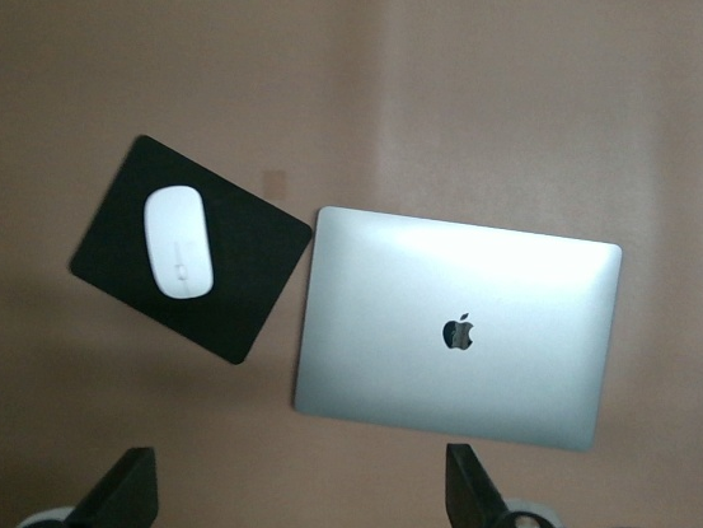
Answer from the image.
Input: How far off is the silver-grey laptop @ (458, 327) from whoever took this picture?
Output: approx. 49.6 cm
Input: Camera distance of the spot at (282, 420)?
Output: approx. 50.2 cm
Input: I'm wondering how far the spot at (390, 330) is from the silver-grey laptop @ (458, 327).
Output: approx. 6.7 cm
